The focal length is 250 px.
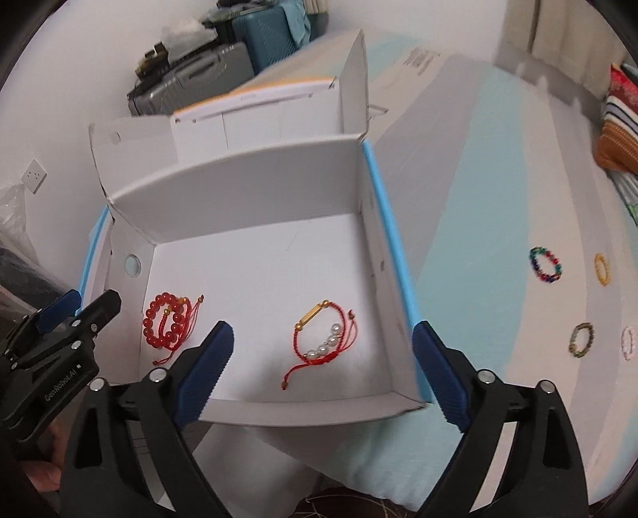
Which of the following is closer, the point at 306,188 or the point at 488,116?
the point at 306,188

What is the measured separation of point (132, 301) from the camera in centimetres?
26.5

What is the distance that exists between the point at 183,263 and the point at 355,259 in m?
0.240

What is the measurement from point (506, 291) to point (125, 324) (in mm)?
503

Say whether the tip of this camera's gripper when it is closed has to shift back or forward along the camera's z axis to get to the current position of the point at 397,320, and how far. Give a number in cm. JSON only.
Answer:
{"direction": "forward", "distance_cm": 4.3}

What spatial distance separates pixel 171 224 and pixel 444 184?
41.0 cm

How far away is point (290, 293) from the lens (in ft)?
0.911

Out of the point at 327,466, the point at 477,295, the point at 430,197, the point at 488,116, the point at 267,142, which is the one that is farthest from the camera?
the point at 488,116

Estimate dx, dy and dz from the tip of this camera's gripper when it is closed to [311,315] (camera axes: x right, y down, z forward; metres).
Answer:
(-0.017, 0.023, 0.132)

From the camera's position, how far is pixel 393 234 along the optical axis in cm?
16.7

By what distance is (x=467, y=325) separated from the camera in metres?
0.240

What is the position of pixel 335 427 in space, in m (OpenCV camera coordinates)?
(0.009, 0.172, 0.211)

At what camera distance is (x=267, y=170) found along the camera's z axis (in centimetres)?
24.4

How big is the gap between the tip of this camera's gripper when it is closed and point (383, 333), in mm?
138

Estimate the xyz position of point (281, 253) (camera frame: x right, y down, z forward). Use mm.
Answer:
(-55, -8, 302)

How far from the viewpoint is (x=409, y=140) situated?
1.320 feet

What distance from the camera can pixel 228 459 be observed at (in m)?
0.205

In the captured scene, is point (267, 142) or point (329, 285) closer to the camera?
point (329, 285)

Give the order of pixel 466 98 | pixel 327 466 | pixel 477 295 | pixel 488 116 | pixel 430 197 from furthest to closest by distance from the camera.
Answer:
pixel 466 98 > pixel 488 116 > pixel 430 197 > pixel 477 295 > pixel 327 466

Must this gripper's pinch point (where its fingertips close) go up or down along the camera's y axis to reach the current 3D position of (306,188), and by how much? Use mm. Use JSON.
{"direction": "up", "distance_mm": 119}

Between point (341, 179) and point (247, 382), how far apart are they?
0.813ft

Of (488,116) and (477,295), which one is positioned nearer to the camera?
(477,295)

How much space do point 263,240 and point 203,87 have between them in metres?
0.702

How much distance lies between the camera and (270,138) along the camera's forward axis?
0.414 metres

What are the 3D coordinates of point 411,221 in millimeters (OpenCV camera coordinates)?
(114, -52, 310)

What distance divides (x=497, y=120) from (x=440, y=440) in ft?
2.296

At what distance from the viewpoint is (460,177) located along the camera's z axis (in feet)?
1.145
